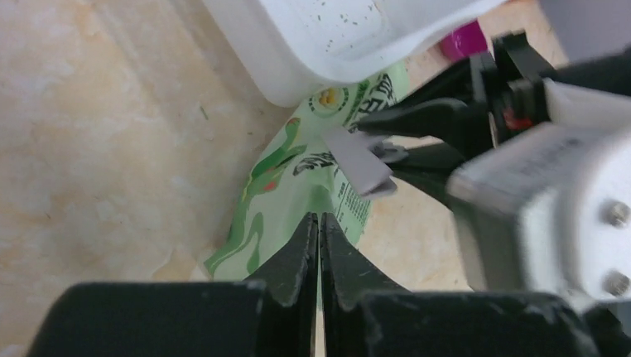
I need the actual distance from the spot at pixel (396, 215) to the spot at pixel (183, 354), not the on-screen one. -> About 42.5cm apart.
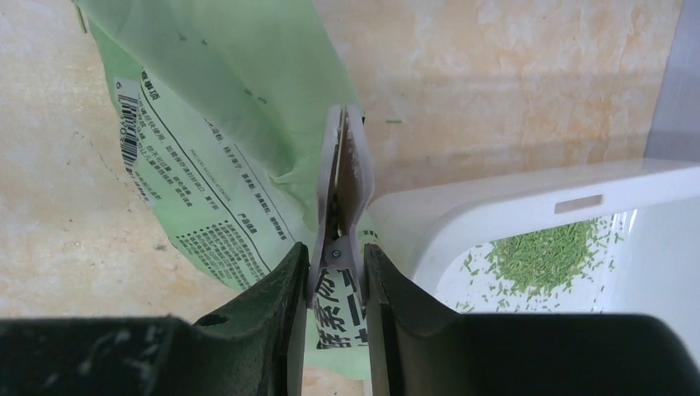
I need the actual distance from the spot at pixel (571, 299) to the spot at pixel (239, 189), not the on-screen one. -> About 45.1cm apart.
